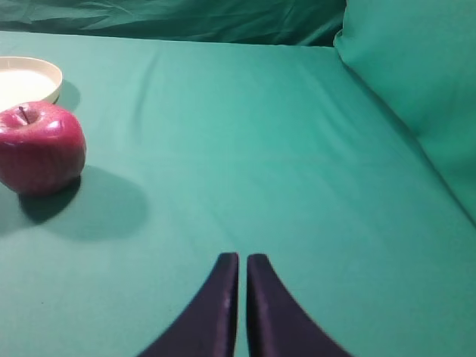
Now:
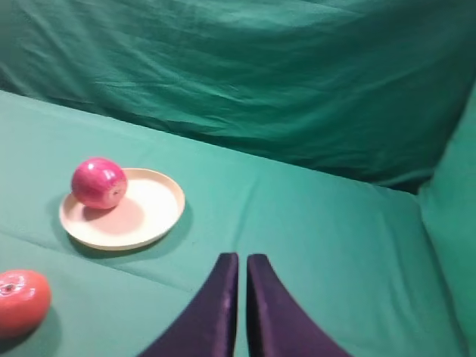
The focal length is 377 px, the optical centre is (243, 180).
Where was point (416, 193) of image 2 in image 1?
[333, 45]
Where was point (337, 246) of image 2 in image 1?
[258, 94]
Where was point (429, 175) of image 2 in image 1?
[340, 24]
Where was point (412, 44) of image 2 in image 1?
out of view
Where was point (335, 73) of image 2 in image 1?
out of view
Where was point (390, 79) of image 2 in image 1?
out of view
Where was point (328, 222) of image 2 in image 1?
[244, 78]
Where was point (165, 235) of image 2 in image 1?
hidden
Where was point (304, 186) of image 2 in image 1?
[212, 55]
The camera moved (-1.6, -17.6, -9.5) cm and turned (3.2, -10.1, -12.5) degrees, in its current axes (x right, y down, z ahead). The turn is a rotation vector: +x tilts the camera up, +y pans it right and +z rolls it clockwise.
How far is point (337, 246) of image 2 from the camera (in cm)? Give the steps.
In image 1: (258, 94)
Lens distortion: small
Corrected for the turn = (258, 94) rotated by (-3.2, 10.1, 12.5) degrees = (341, 126)
Parallax in y = 126 - 246 = -120 px
Pixels from centre = 126 - 180 = -54 px
Depth = (focal length × move down - pixels from centre × move ahead) / parallax = (377 × (-17.6) - (-54) × (-9.5)) / (-120) = (-6635.2 - 513) / (-120) = -7148.2 / (-120) = 59.6 cm
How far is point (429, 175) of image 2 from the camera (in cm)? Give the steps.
In image 1: (340, 24)
Lens distortion: small
Corrected for the turn = (340, 24) rotated by (-3.2, 10.1, 12.5) degrees = (444, 71)
Parallax in y = 71 - 175 = -104 px
Pixels from centre = 71 - 180 = -109 px
Depth = (focal length × move down - pixels from centre × move ahead) / parallax = (377 × (-17.6) - (-109) × (-9.5)) / (-104) = (-6635.2 - 1035.5) / (-104) = -7670.7 / (-104) = 73.8 cm
